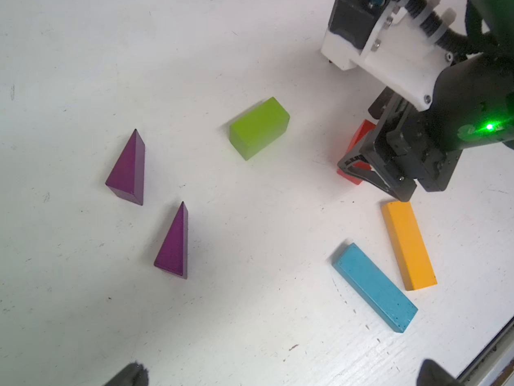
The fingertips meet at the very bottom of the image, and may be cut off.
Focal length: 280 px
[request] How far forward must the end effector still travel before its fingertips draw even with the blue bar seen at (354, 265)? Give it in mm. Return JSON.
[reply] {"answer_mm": 165}
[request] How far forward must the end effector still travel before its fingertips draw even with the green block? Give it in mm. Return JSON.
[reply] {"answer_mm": 234}
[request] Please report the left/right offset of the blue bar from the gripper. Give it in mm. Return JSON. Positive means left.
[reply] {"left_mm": -72}
